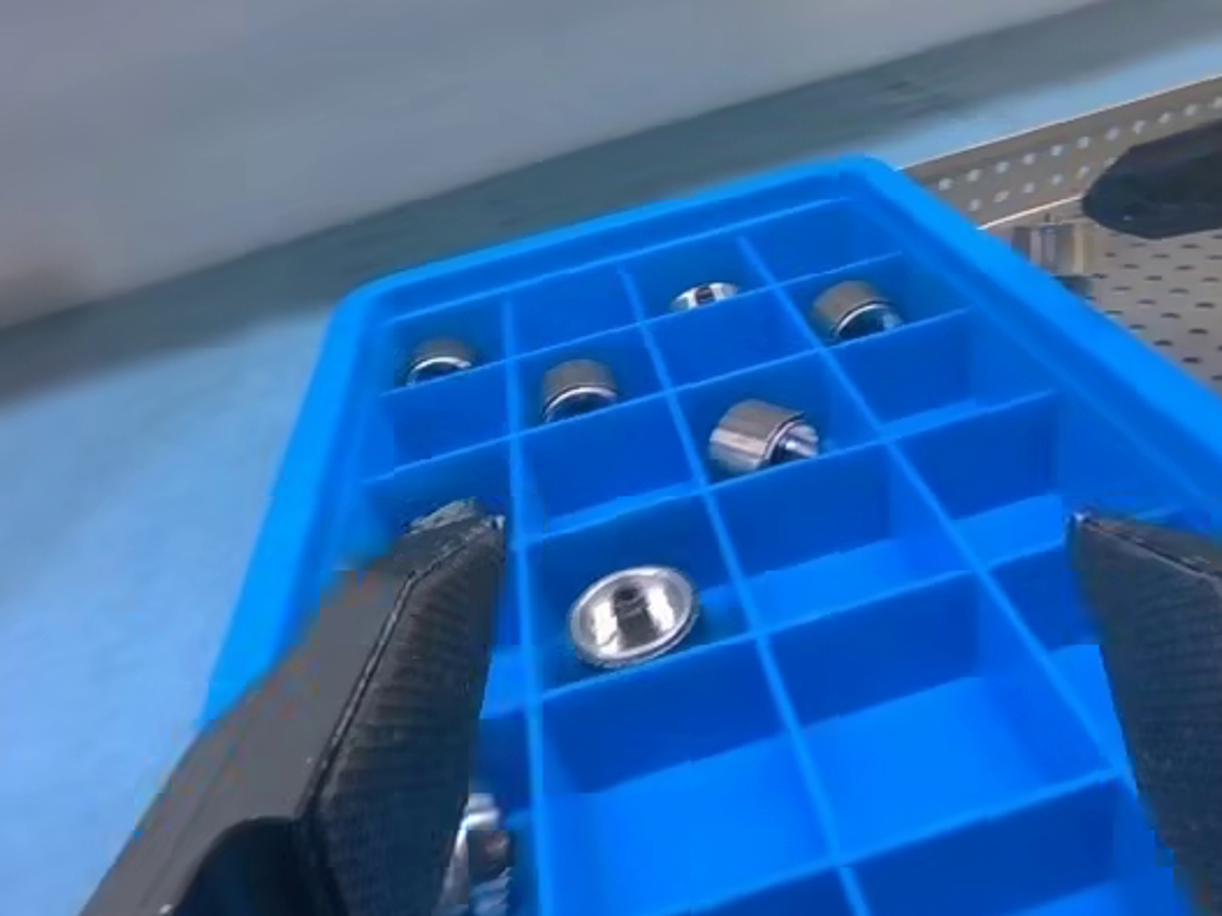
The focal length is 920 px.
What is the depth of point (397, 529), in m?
0.288
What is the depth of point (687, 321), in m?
0.338
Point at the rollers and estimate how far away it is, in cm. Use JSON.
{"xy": [634, 611], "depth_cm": 23.3}
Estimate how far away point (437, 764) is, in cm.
8.0
